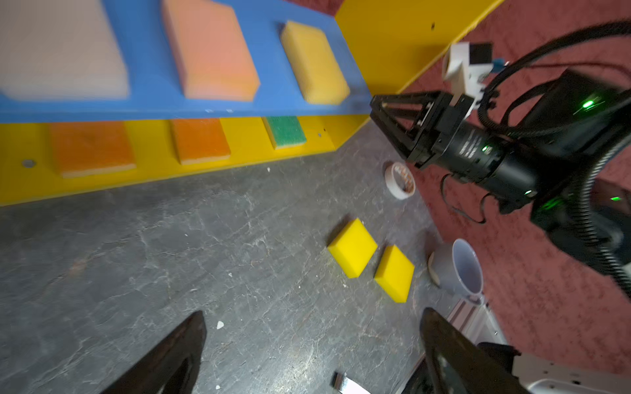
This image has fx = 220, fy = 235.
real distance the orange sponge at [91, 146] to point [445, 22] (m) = 0.47
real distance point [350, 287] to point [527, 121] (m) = 0.34
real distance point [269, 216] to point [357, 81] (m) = 0.28
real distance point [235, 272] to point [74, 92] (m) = 0.25
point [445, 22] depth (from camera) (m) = 0.30
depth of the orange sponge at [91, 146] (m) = 0.26
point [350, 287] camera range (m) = 0.42
